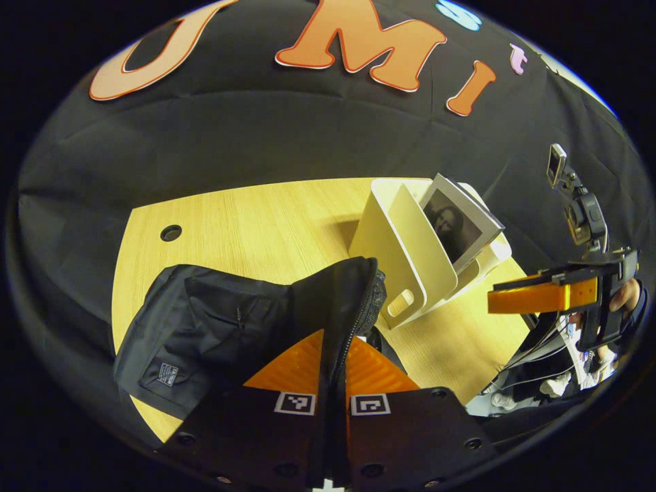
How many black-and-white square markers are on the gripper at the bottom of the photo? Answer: Two
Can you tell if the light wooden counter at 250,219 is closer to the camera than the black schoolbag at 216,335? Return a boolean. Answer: false
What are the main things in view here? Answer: A black fabric bag, a pale file holder with a book or picture in it, a wooden table, a black cloth backdrop with letters, and gripper parts with orange fingers.
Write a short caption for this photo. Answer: Gripper reaching for a black bag on a table
